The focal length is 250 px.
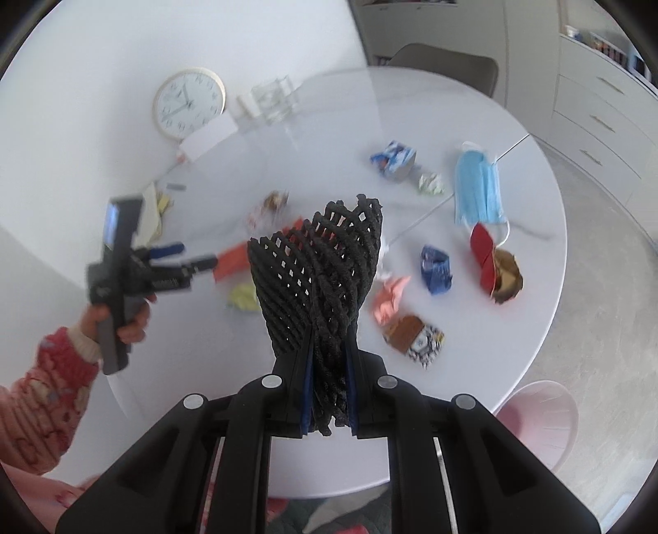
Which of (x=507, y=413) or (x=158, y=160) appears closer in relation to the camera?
(x=507, y=413)

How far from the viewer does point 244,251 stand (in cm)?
38.0

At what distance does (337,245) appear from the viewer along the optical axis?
0.134 m

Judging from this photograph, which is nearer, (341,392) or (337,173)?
(341,392)

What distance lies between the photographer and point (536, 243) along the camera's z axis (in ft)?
0.870

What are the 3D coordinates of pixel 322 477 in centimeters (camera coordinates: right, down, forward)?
(-0.7, 23.5, 21.7)

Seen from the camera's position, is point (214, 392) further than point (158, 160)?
No

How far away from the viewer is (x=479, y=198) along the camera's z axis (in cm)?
29.7

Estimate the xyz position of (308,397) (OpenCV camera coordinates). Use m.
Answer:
(-0.006, 0.040, 0.073)

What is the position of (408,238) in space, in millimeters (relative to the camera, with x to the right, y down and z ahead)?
(108, -44, 332)

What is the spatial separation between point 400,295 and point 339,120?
1.535 feet

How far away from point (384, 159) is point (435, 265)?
0.646 feet

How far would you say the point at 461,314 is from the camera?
26.3 centimetres

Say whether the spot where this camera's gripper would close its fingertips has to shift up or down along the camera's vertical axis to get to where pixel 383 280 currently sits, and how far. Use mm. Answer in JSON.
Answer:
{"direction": "up", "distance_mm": 25}

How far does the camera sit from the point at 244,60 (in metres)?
0.606

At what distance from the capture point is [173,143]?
69.4cm

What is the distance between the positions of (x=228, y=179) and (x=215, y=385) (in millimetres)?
459

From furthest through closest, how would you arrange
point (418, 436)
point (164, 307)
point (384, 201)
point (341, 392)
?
point (164, 307) > point (384, 201) > point (341, 392) > point (418, 436)

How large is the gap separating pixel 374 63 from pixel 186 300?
300.9 cm

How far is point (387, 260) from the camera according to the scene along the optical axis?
1.068 ft

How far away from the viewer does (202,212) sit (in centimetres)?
51.8

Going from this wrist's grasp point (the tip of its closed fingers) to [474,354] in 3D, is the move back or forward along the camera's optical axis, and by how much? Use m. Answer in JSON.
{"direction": "forward", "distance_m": 0.108}

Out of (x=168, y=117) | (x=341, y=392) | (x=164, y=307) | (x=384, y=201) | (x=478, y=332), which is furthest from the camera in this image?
(x=168, y=117)

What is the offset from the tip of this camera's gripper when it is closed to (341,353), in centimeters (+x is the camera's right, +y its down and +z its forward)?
(0.4, -0.2, -2.5)

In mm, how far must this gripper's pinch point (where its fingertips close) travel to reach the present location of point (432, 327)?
178

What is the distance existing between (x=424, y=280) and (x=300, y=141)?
43.7cm

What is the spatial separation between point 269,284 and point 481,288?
10.05 inches
